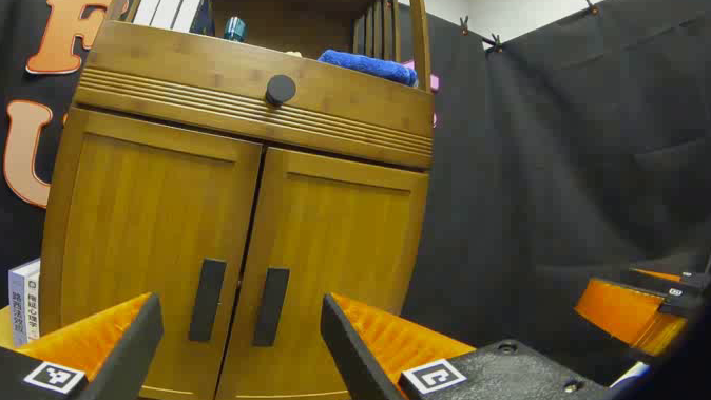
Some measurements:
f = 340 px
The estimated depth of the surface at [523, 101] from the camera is 45.4 in.
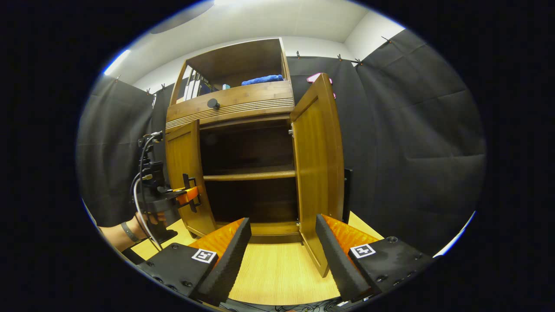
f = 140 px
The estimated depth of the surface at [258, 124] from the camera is 21.0 in.
